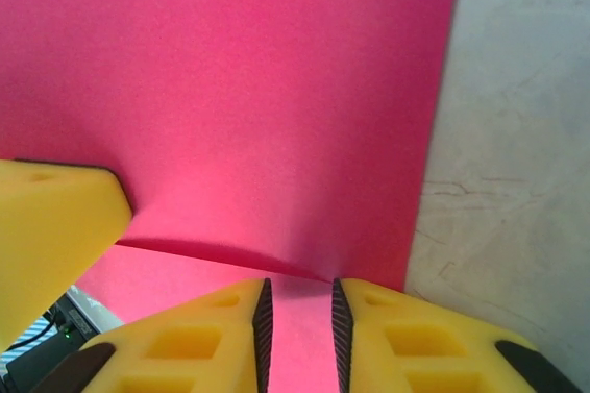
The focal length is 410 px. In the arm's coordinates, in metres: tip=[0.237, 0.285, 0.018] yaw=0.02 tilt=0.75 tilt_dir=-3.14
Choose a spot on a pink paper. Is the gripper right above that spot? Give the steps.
Pink paper: at (234, 49)
Spot straight below the gripper: (304, 296)
Offset right in the picture ≈ -0.017 m
Offset up in the picture ≈ 0.054 m
Picture right, in the arm's axes = (cos(yaw), sin(yaw)) = (cos(0.02), sin(0.02)) = (1.000, 0.020)
Picture up, in the arm's axes = (-sin(yaw), cos(yaw)) = (-0.020, 1.000)
Move = offset right × picture right + offset up × picture up = -0.017 × (1.000, 0.020) + 0.054 × (-0.020, 1.000) = (-0.018, 0.054) m
New position = tip + move = (0.237, 0.285) + (-0.018, 0.054) = (0.219, 0.339) m
Distance to move = √((-0.018)² + 0.054²) = 0.057 m
Lined up (within 0.02 m)? 0.057 ≥ 0.02, so no
